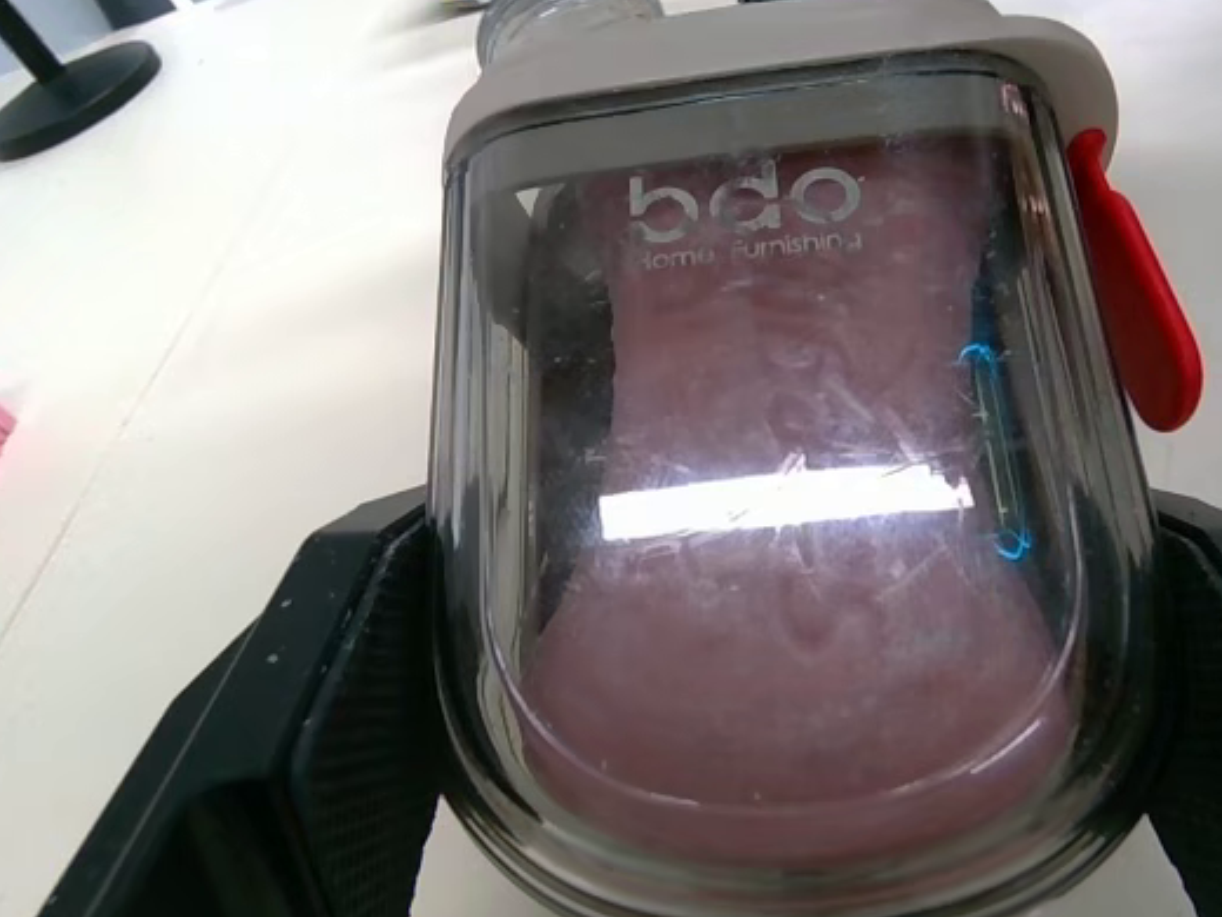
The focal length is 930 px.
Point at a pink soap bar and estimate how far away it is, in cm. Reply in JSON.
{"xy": [800, 675], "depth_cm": 7.3}
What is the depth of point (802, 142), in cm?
9.0
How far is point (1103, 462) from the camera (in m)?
0.078
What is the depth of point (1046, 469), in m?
0.078
